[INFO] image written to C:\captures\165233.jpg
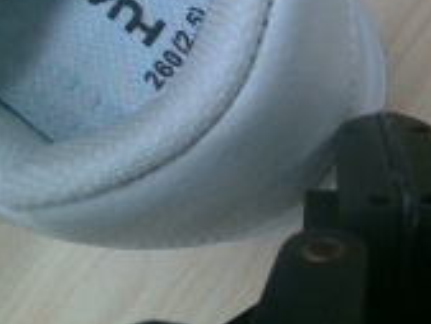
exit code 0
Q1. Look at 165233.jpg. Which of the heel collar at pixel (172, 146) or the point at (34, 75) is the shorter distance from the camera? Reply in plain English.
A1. The heel collar at pixel (172, 146) is closest.

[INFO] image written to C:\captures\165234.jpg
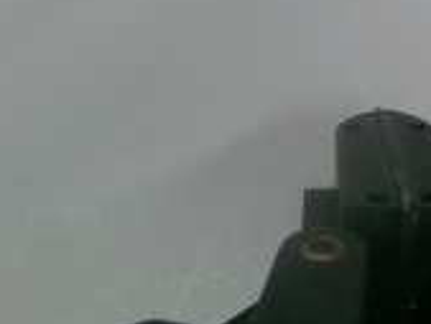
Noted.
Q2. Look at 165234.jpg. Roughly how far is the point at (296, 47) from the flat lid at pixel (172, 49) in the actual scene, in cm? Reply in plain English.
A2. 2.9 cm

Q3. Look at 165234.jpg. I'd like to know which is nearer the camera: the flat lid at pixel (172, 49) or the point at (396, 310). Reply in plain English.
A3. The point at (396, 310), it seems.

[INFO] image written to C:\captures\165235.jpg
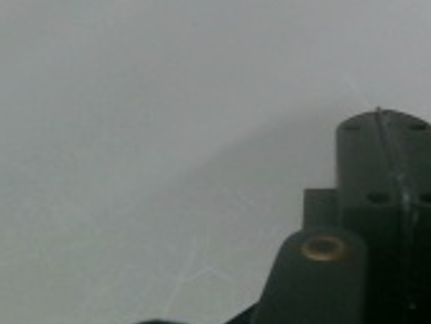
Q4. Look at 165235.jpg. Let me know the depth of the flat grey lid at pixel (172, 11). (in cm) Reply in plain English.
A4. I'd say 13.4 cm.

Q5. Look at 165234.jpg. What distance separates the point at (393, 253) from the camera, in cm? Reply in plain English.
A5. Somewhere near 7.3 cm.

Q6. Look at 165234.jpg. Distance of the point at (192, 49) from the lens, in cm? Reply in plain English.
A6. Looks like 13.1 cm.

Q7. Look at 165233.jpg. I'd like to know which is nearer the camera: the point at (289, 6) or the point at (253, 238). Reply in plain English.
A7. The nearer one is the point at (289, 6).

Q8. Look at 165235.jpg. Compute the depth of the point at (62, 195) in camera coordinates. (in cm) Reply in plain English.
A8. It's about 12.7 cm away.

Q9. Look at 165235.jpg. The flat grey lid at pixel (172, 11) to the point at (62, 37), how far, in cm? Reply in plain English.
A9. Looks like 2.6 cm.

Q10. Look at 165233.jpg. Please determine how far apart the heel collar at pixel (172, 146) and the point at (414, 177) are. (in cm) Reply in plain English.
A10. About 3.4 cm, straight-line.

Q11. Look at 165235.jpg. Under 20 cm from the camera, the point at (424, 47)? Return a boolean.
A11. true

